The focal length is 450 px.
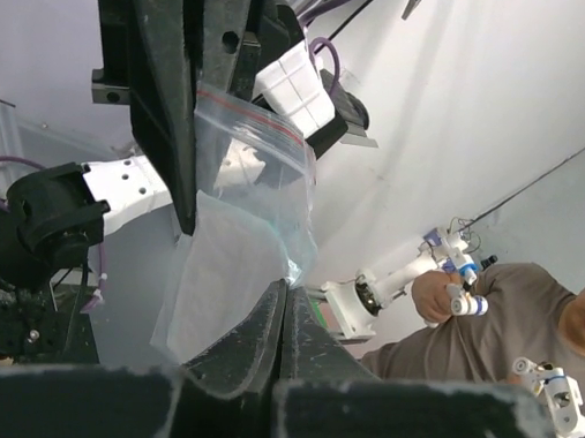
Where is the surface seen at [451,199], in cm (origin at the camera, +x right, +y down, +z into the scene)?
(72.4, -8.5, 203.1)

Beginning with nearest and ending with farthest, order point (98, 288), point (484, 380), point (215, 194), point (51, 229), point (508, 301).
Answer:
point (215, 194) → point (51, 229) → point (98, 288) → point (484, 380) → point (508, 301)

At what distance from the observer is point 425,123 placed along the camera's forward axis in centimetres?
141.0

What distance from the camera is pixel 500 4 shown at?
1.098m

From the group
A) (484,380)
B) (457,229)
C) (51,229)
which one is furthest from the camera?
(457,229)

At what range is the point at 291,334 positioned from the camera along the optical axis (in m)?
0.097

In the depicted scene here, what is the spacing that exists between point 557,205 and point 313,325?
250.3 centimetres

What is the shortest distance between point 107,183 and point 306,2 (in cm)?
45.0

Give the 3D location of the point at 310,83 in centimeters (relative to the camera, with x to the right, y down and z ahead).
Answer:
(1.9, -13.2, 44.7)

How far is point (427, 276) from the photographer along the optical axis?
1.051 metres

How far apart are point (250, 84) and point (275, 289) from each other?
0.438 feet

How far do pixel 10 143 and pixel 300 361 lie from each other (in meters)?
0.675

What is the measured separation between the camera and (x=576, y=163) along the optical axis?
2211mm

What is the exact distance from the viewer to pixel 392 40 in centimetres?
104.1

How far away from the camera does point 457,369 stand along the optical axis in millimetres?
1032

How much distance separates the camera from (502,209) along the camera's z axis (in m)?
2.366

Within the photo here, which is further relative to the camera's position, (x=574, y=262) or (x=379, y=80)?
(x=574, y=262)

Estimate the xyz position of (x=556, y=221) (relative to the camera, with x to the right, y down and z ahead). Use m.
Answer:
(1.326, 0.015, 2.210)

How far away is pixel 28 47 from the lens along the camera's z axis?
0.616m

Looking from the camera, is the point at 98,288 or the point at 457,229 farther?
the point at 457,229

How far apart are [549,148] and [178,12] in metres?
2.211

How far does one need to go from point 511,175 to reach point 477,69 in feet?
3.210

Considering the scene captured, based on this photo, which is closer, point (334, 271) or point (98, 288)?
point (98, 288)
